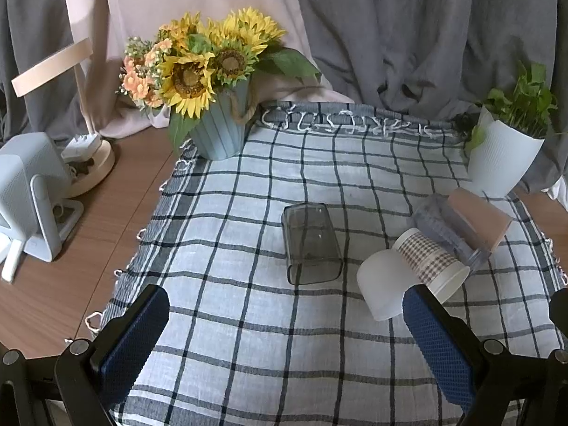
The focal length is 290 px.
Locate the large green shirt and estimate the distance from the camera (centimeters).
I don't see any large green shirt in this image.
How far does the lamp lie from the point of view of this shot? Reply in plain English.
49.9 cm from the camera.
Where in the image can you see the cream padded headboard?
This photo doesn't show any cream padded headboard.
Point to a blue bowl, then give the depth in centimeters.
I don't see the blue bowl anywhere in the frame.
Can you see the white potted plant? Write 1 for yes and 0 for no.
1
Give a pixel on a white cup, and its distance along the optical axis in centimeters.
383,283, 27.9 cm
